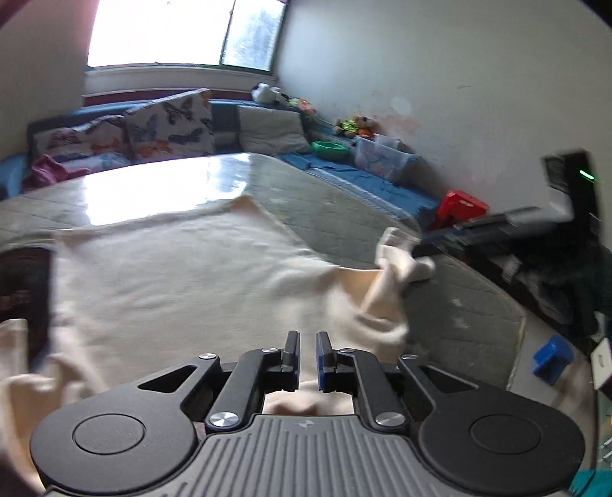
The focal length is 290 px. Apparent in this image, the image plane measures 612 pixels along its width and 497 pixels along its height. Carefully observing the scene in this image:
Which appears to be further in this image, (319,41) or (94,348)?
(319,41)

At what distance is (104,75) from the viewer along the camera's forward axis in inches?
58.60

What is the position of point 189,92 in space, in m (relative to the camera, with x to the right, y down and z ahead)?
(-0.801, -1.194, 1.539)

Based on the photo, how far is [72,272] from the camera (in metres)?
0.22

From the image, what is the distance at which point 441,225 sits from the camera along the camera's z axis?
169.0 cm

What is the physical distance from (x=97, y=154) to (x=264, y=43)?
231.0cm

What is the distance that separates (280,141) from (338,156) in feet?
1.55

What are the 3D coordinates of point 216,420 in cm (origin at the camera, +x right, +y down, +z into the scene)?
(-2.2, 3.7, 6.0)

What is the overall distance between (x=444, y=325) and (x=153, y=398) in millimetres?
287

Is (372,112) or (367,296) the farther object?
(372,112)

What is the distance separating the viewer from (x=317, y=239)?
373 mm

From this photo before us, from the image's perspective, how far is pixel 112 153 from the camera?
126.8cm

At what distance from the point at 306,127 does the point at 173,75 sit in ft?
4.45

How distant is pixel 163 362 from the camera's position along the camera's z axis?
17.4cm

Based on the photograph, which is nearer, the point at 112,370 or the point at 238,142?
the point at 112,370

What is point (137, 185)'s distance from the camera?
410 mm

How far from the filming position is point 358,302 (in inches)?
10.26

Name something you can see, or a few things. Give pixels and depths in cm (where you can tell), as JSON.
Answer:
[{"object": "red box", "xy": [463, 204], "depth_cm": 154.1}, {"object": "cream long-sleeved garment", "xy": [172, 275], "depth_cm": 24.8}, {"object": "dark inset disc", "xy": [23, 283]}, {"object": "round table", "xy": [314, 199], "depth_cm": 49.3}, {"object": "blue block", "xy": [552, 358]}]
